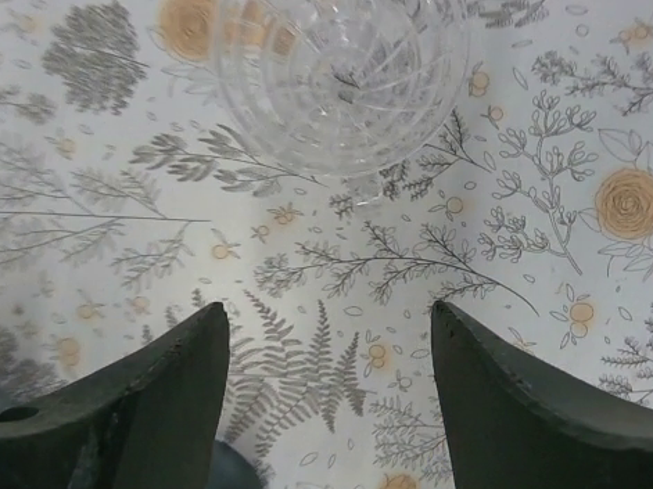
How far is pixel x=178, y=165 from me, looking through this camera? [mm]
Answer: ~310mm.
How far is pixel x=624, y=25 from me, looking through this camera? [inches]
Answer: ~11.4in.
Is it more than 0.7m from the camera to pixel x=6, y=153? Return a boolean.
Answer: False
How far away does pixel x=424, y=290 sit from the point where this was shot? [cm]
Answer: ~30.7cm.
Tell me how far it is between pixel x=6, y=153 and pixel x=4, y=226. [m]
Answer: ~0.043m.
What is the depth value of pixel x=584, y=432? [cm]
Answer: ~6.2cm.
